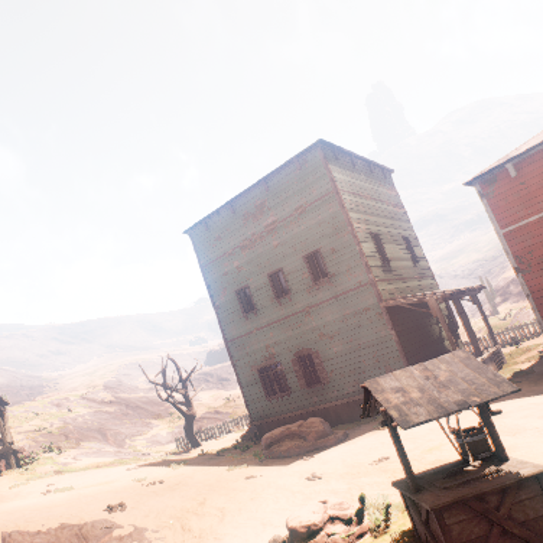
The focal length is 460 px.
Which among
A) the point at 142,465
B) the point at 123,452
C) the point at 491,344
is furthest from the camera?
the point at 491,344

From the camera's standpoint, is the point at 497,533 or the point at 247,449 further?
the point at 247,449

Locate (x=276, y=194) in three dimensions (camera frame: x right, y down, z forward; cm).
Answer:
(9, -334, 2083)

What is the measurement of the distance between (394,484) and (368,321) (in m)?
11.9

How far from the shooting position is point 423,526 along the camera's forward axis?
6.17 metres

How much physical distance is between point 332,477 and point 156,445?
26.7 meters

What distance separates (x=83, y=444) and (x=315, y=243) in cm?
2169

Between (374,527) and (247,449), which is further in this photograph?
(247,449)

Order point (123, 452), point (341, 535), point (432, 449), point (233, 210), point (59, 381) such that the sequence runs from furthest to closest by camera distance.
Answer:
1. point (59, 381)
2. point (123, 452)
3. point (233, 210)
4. point (432, 449)
5. point (341, 535)

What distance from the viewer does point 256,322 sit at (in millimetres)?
21488

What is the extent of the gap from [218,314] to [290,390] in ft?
17.1

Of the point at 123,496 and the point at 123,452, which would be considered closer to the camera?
the point at 123,496

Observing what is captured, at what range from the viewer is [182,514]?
10485mm

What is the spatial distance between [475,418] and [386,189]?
1422cm

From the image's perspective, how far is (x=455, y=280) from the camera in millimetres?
75872

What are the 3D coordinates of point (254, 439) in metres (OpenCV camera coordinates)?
(-0.94, 8.64, 23.19)

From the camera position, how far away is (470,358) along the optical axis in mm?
6610

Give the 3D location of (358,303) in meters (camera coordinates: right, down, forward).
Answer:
(3.33, 1.35, 18.79)

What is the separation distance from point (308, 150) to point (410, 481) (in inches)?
617

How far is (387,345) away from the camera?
18.2 m

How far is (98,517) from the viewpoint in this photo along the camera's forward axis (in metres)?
10.5

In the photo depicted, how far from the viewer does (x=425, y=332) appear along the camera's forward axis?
67.8ft

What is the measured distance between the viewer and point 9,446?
19.9m
